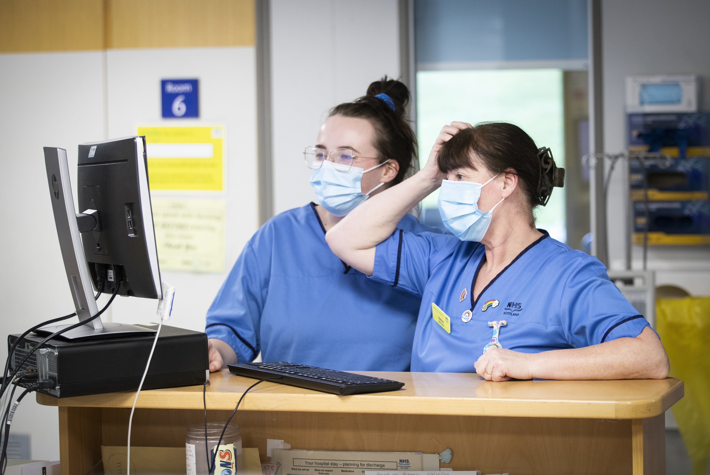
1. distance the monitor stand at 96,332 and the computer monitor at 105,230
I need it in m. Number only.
0.21
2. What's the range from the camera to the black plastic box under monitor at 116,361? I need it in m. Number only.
1.58
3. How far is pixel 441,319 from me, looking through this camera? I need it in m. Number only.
1.92
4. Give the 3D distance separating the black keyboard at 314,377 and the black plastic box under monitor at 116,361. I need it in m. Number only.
0.38
